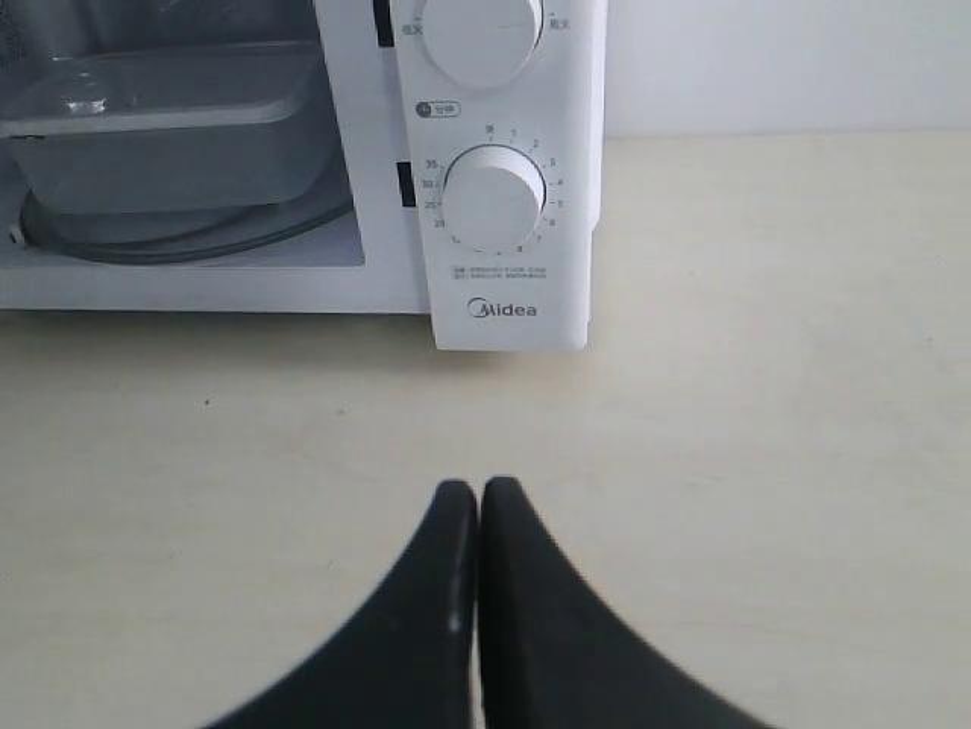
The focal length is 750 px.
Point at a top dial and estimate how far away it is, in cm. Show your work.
Position in the image: (480, 41)
Opposite edges: (427, 44), (536, 44)
Size in the image = 536 - 427 = 109 px
True size ≈ 4.2 cm
Distance = focal length · true size / size in the image = 750 · 4.2 / 109 = 28.9 cm
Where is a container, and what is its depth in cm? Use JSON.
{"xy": [207, 128], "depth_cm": 43.8}
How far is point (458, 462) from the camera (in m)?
0.362
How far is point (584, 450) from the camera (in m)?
0.362
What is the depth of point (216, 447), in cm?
38.4
